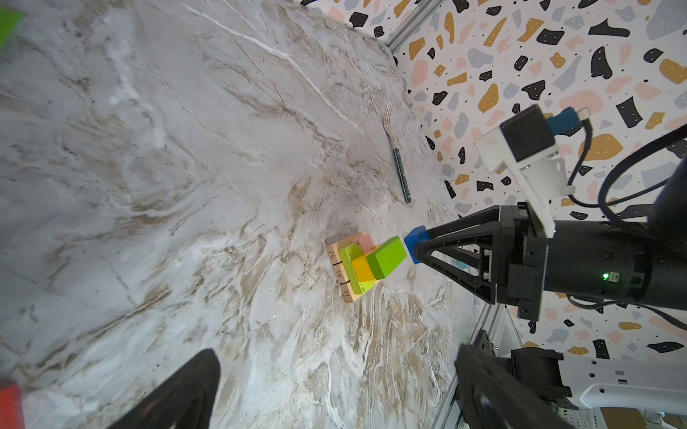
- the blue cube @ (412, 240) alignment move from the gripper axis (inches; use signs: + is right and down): 3.2, 1.6
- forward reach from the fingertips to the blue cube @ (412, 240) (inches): 6.3
